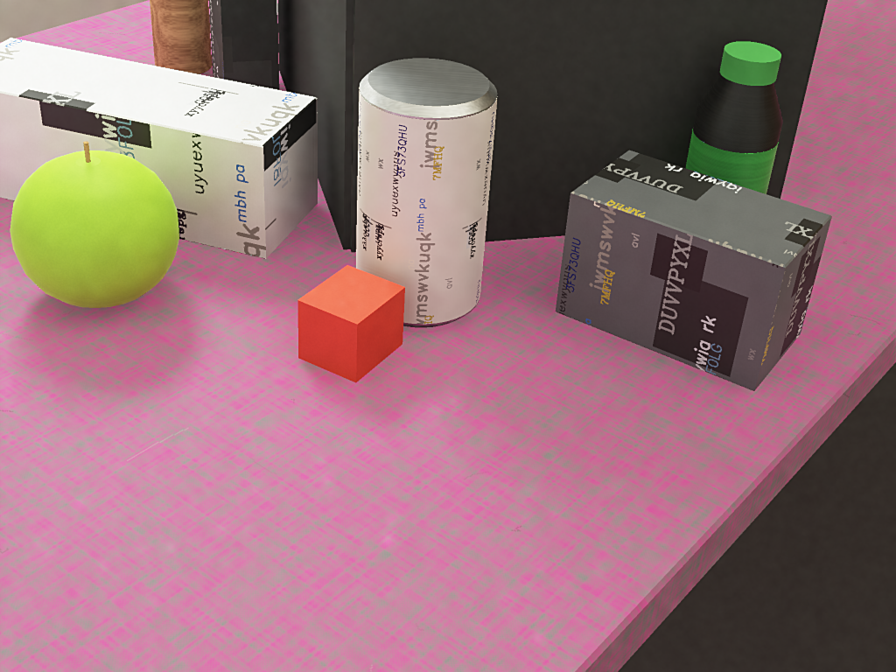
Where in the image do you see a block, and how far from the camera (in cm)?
(351,323), 56.2 cm

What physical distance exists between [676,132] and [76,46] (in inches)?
18.56

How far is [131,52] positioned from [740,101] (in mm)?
476

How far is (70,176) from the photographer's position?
0.580 m

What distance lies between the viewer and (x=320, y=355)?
0.584m

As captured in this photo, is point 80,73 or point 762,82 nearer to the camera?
point 762,82

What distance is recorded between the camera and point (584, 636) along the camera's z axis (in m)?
0.457

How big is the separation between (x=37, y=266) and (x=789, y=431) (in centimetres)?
36.6

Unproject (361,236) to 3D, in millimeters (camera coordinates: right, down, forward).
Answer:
(-43, -50, 608)

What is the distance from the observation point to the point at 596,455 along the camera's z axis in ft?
1.789

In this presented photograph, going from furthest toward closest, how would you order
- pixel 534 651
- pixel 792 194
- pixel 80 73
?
pixel 792 194
pixel 80 73
pixel 534 651

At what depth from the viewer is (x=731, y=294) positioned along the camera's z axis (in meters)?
0.575

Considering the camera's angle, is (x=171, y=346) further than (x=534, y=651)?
Yes

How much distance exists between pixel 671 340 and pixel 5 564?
326mm

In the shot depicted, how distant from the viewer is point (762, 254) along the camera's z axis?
1.837 feet

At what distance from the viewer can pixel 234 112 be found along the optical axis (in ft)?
2.171

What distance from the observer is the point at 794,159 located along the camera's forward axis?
0.814 meters

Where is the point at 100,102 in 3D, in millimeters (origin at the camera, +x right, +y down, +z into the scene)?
(-190, -127, 662)
